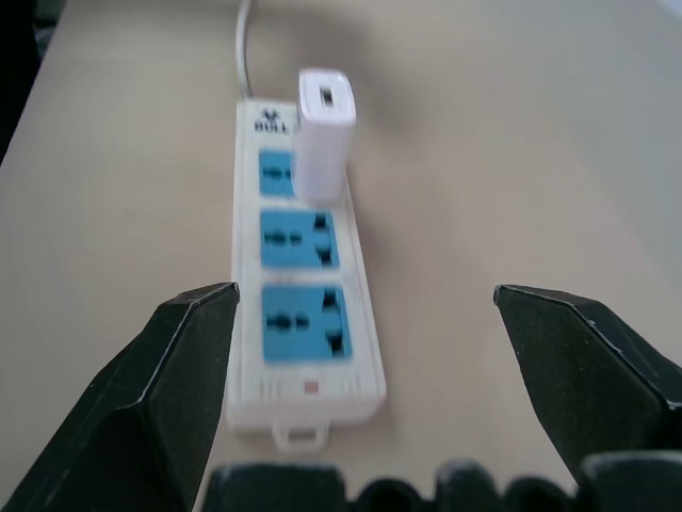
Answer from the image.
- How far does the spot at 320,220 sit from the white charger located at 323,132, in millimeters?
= 47
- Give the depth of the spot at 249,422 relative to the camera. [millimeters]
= 166
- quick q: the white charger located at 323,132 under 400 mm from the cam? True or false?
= True.
